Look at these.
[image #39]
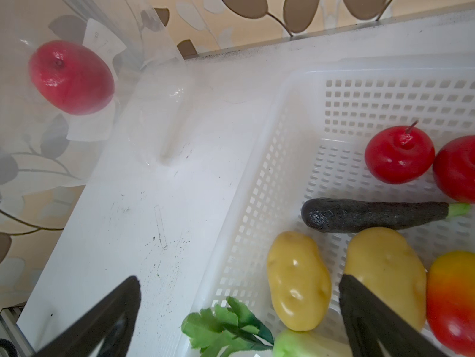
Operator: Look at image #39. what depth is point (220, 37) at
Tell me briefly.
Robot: Around 501 millimetres.
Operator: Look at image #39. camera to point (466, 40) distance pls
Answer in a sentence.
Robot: That's 270 millimetres.
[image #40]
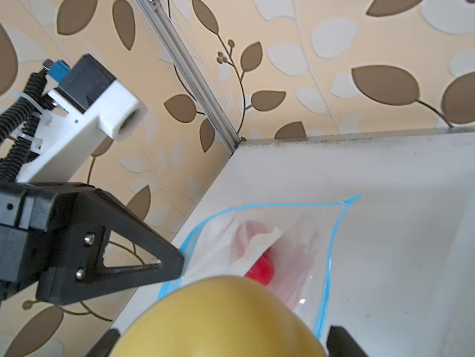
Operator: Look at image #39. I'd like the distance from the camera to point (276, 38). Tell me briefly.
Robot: 456 millimetres from the camera.
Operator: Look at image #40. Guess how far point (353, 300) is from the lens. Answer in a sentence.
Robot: It's roughly 371 millimetres from the lens.
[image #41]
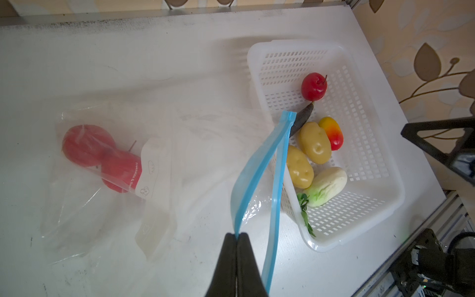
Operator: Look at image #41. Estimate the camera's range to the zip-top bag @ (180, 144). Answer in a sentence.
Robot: The camera is 327 millimetres from the zip-top bag @ (180, 144).
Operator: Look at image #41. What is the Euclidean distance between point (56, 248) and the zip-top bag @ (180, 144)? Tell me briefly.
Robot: Around 229 millimetres, point to point.
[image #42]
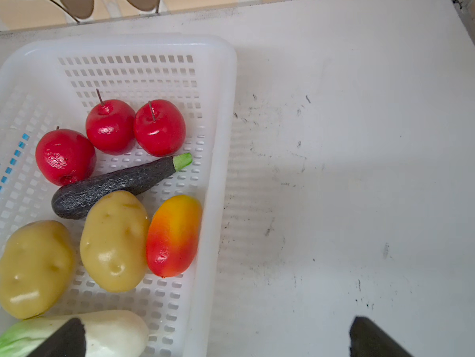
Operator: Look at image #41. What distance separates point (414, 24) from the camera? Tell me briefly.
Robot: Somewhere near 529 millimetres.
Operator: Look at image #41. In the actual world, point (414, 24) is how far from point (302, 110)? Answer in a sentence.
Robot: My estimate is 520 millimetres.
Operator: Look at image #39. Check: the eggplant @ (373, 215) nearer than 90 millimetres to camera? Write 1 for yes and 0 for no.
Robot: 0
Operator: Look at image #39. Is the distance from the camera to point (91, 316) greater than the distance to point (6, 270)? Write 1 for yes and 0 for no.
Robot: 0
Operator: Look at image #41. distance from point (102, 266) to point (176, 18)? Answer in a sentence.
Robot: It comes to 479 millimetres.
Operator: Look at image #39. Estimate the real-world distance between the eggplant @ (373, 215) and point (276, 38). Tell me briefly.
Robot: Around 420 millimetres, point to point.
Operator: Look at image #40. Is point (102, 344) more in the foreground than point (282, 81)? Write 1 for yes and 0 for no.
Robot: 1
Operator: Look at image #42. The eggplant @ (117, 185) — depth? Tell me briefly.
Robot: About 286 millimetres from the camera.
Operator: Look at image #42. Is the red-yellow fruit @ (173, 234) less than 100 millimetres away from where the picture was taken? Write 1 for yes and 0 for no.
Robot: 0
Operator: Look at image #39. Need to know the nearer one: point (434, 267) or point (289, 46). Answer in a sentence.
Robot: Point (434, 267) is nearer.
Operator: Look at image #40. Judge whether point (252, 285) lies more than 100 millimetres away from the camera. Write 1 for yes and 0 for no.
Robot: 0
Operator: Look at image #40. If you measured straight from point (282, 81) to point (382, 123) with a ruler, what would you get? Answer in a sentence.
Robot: I get 214 millimetres.
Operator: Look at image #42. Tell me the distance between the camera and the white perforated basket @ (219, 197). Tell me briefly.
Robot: 199 millimetres.
